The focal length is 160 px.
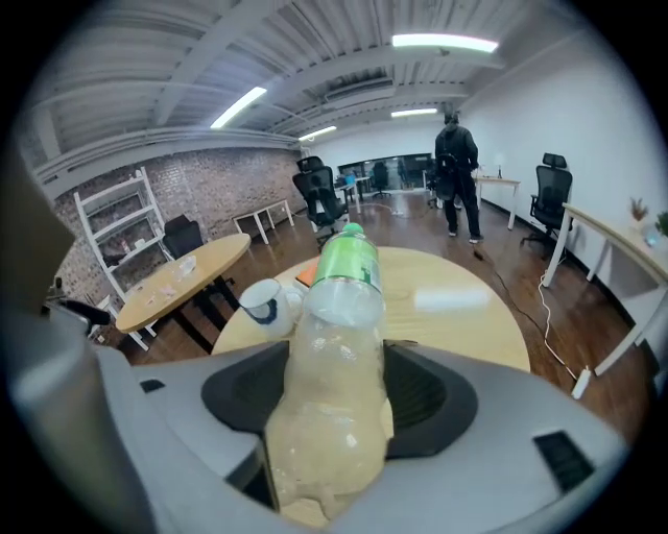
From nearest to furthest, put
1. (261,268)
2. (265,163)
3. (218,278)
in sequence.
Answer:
(218,278) → (261,268) → (265,163)

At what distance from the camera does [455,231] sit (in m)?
1.86

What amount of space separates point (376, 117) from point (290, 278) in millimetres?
5919

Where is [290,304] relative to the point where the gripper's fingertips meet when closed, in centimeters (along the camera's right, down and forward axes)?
(-9.5, 4.4, 24.1)

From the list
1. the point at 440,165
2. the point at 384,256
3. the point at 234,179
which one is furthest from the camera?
the point at 234,179

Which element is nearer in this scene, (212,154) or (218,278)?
(218,278)

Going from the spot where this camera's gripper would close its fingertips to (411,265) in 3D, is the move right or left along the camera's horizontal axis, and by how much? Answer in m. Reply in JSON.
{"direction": "right", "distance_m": 0.203}

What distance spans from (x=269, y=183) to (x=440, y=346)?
5.22 meters

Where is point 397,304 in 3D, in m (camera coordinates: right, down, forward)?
(0.120, 0.082, 0.286)

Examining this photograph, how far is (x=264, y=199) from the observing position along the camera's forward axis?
411.7 centimetres

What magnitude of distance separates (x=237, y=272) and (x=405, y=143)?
5.81m

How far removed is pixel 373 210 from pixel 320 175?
7.790 ft

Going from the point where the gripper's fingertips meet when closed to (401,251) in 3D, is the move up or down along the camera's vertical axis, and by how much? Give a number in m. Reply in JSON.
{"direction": "up", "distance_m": 0.082}

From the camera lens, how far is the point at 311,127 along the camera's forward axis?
4.47 m

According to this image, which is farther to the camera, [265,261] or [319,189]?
[265,261]

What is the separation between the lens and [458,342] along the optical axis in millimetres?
188

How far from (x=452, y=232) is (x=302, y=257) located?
2177 millimetres

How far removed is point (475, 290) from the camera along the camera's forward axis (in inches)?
10.06

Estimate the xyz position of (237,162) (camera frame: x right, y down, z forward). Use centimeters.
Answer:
(-242.3, -247.8, 316.0)

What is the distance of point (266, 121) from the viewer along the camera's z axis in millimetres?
3168

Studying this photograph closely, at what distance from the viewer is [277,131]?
150.09 inches

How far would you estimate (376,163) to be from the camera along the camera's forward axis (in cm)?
482.1

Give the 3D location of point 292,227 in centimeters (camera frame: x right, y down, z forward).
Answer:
(-107.3, -86.2, 388.3)

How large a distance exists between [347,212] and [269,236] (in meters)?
2.44

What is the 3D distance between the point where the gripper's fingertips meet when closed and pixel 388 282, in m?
0.27

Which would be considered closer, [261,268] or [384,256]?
[384,256]

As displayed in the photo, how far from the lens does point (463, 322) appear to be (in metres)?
0.21
